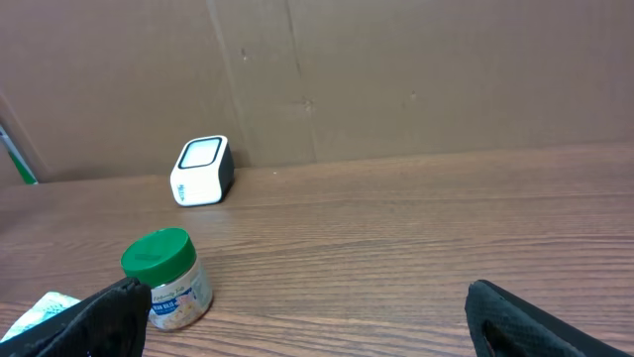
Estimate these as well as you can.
Check whether the jar lies right of the TCP. Return a boolean. -> false
After going 80 millimetres forward, am I still short of the jar? Return a boolean. -> true
